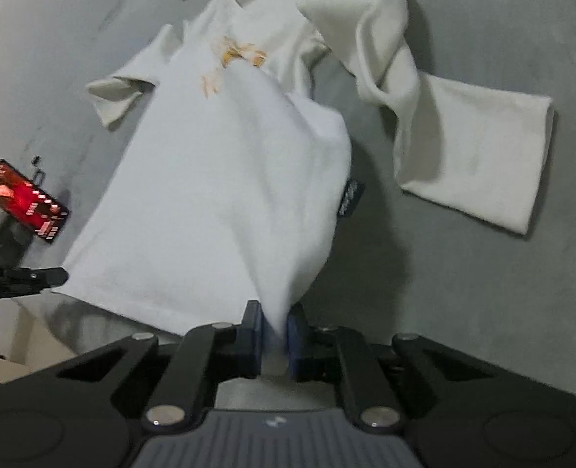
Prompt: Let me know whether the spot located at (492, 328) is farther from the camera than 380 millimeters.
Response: No

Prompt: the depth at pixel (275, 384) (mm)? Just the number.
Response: 209

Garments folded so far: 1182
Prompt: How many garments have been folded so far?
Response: 1182 garments

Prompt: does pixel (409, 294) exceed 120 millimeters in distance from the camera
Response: Yes

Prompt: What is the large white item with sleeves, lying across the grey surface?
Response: A white shirt

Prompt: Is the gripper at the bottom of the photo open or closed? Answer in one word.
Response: Closed

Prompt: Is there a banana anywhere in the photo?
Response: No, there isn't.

